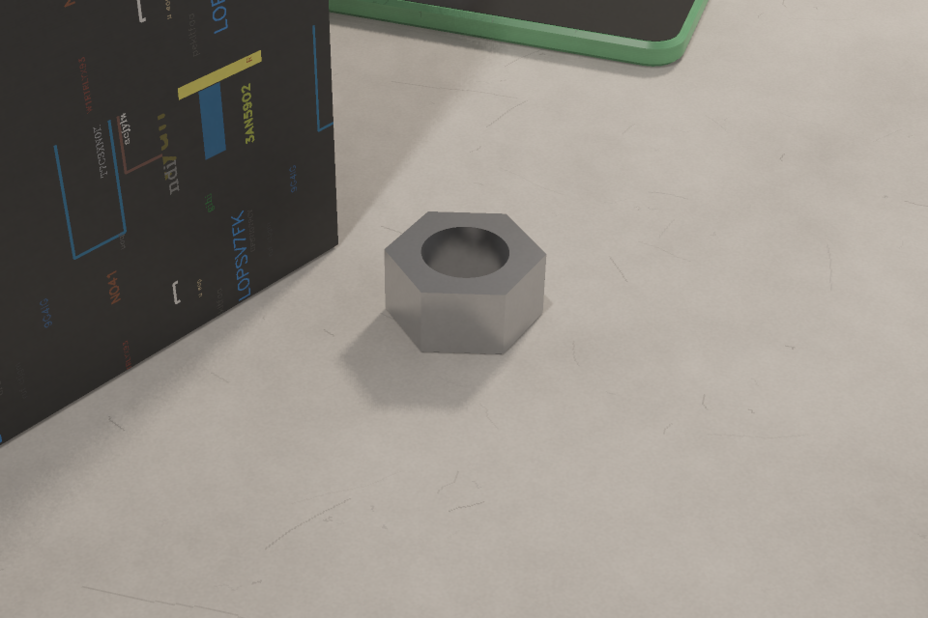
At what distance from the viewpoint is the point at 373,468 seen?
31.0 centimetres

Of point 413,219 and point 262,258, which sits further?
point 413,219

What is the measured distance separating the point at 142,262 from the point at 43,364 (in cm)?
3.0

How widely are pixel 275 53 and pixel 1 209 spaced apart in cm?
7.2

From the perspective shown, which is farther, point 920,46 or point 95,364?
point 920,46

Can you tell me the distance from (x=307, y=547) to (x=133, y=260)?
74mm

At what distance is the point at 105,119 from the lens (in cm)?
29.7

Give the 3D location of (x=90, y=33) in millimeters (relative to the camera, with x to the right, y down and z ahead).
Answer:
(-71, -52, 285)

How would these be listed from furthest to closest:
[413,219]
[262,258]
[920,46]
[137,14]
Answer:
[920,46] → [413,219] → [262,258] → [137,14]

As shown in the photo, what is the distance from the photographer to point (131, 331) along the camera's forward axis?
12.93 inches

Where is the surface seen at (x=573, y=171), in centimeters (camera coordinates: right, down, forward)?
(2.9, -3.7, 40.2)

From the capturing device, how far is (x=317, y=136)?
0.349m

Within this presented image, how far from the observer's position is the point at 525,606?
0.923 ft

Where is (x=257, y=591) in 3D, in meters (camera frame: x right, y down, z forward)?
(-0.039, 0.053, 0.283)

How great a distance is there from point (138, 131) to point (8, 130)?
32mm

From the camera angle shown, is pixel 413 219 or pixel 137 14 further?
pixel 413 219

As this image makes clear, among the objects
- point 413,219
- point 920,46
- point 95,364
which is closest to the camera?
point 95,364

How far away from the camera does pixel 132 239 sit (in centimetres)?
31.7

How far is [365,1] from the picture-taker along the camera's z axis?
46.6cm

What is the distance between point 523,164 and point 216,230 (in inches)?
4.00

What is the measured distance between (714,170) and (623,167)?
0.081 ft

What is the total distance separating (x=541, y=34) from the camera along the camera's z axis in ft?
1.486

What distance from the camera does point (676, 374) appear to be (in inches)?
13.23
